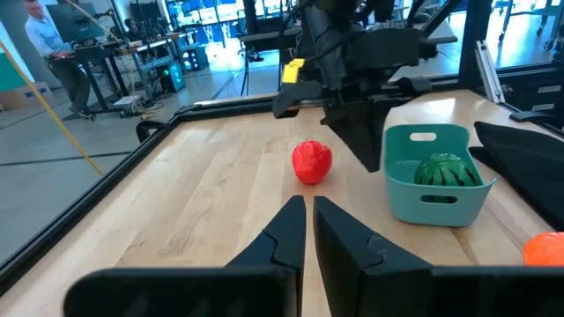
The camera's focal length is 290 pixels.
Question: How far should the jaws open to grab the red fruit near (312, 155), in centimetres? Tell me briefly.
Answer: The red fruit near (312, 155) is roughly 5.7 cm across.

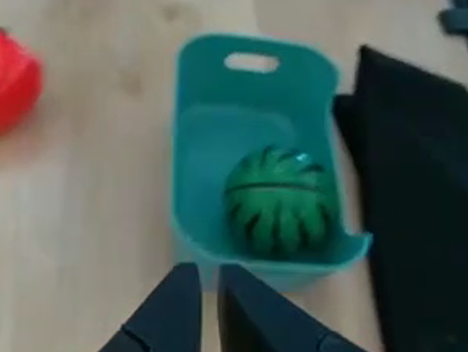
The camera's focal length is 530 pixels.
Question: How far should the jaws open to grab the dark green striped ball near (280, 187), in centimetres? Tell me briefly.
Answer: The dark green striped ball near (280, 187) is roughly 6.1 cm across.

